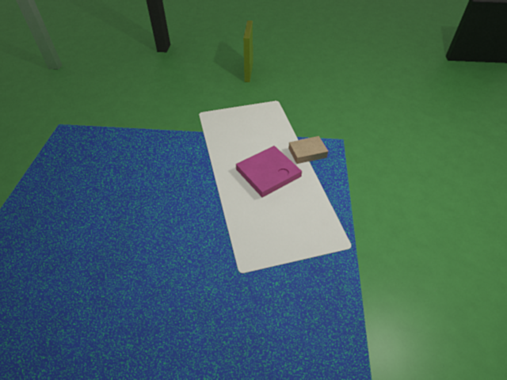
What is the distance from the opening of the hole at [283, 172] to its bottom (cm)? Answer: 0.4cm
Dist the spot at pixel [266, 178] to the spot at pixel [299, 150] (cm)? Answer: 14.9cm
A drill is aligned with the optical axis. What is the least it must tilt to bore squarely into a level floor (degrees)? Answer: 41°
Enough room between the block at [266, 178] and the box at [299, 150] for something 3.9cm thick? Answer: no
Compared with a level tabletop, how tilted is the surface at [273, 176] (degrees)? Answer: 1°
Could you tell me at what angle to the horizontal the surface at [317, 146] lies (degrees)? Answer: 0°
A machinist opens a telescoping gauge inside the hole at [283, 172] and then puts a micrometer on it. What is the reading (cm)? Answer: 3.1cm
